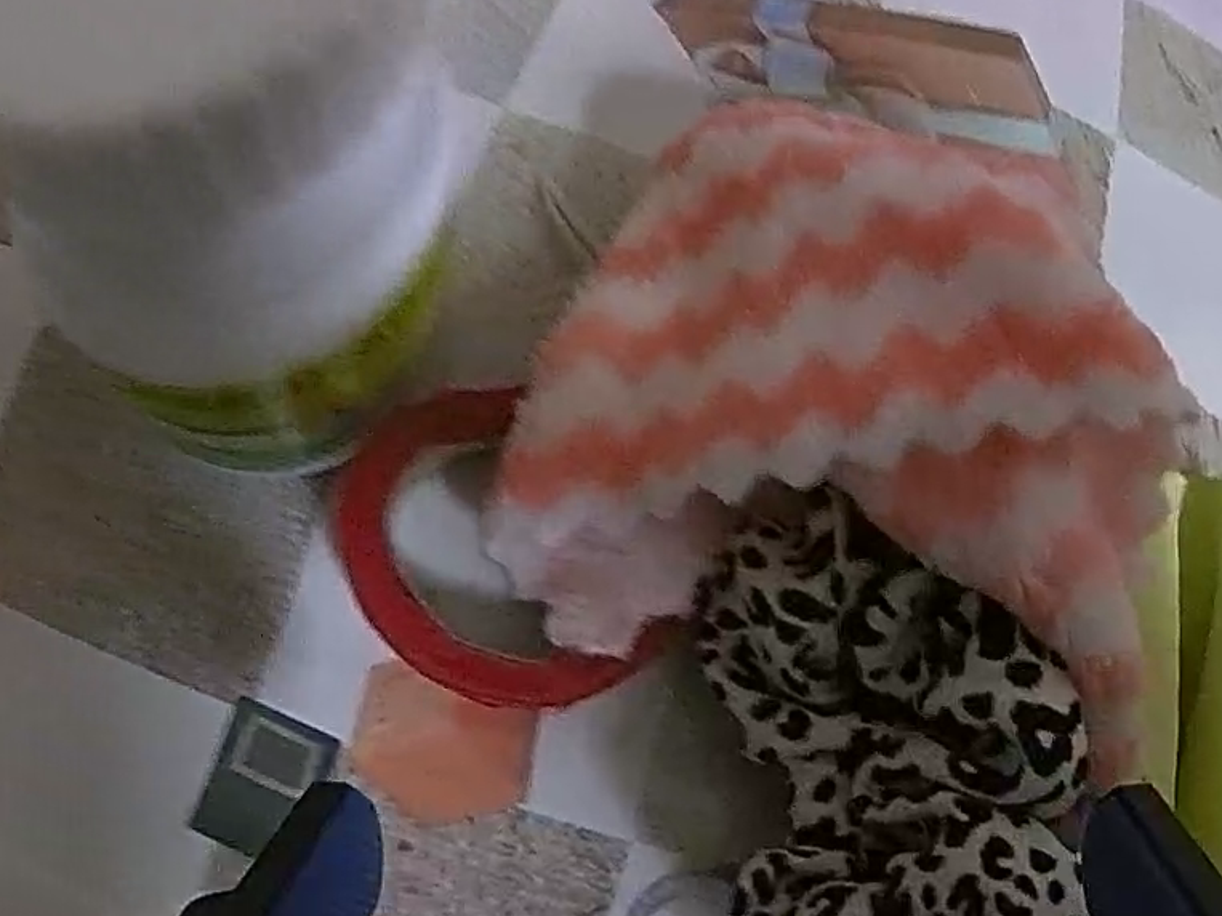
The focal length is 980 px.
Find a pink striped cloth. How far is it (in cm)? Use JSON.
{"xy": [886, 314], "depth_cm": 12.7}
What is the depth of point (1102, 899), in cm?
10.4
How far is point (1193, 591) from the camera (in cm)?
18.6
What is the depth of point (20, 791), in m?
0.133
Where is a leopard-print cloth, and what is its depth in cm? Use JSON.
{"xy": [921, 900], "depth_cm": 12.3}
